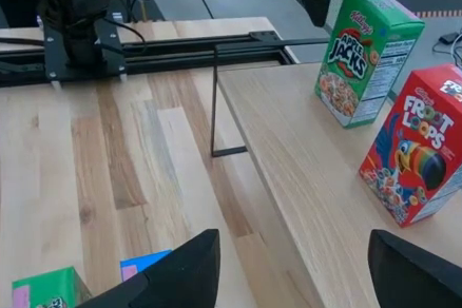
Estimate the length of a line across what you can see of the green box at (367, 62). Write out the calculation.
Actual size ≈ 7.7 cm
Edge pixels: (330, 42), (395, 77)
Size in pixels = sqrt((395 - 330)^2 + (77 - 42)^2) = 74 px
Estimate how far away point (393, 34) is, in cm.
29.5
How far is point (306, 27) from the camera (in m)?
2.587
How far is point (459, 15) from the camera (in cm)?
309.4
